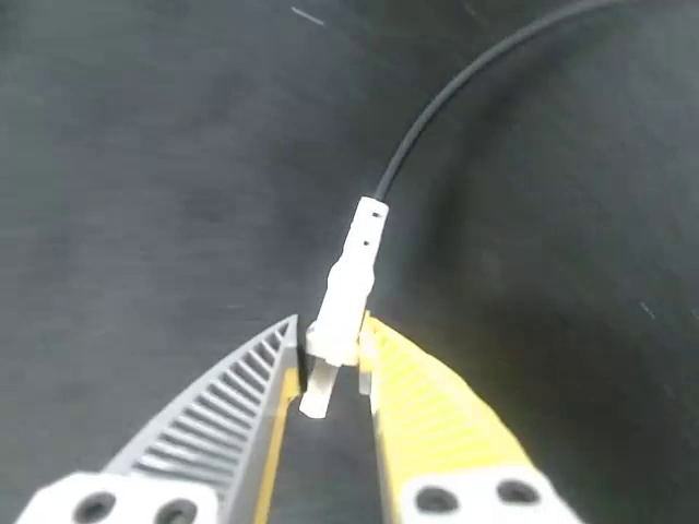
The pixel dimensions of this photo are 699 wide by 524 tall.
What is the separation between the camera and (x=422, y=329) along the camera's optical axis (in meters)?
0.151

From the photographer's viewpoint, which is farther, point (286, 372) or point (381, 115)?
point (381, 115)

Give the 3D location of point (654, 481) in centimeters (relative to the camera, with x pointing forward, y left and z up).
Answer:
(14.7, -9.4, -6.7)

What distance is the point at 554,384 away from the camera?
148 mm

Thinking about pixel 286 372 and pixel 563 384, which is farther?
pixel 563 384

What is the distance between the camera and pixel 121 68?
153 millimetres

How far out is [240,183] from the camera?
15.3 cm

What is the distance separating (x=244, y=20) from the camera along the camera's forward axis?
0.147 metres

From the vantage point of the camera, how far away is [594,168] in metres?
0.140

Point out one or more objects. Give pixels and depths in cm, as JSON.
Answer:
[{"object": "white two-prong plug", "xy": [347, 286], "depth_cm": 12.3}]

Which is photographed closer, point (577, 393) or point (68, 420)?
point (577, 393)

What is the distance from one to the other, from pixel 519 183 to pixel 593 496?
0.316 ft

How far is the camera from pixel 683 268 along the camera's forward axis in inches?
5.50

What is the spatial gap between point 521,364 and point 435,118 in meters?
0.077

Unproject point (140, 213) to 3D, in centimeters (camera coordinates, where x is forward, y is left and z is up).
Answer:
(15.7, 6.2, 1.4)

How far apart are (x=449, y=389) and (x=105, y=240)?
0.119 m

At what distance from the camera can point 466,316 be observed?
5.87 inches

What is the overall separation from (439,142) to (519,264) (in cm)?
4.3
